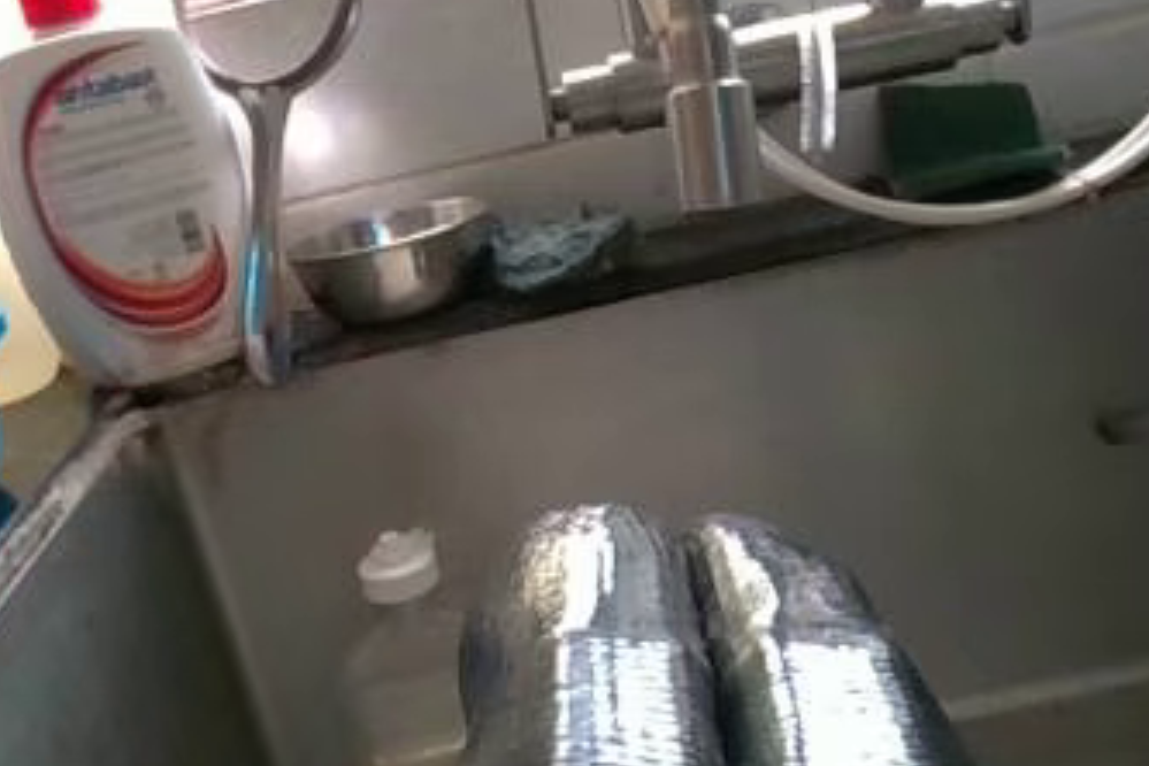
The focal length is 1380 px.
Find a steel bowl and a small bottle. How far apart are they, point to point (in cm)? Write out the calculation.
Steel bowl: pixel (381, 267), depth ~ 53.7 cm
Small bottle: pixel (405, 698), depth ~ 51.9 cm
Offset across the image ~ 16.7 cm
Depth offset = 53.7 - 51.9 = 1.8 cm
Straight-line distance = sqrt(offset across the image**2 + depth offset**2) = sqrt(16.7**2 + 1.8**2) = 16.8 cm
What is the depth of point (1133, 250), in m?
0.55
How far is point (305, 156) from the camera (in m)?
0.57
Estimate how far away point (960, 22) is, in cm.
53.5
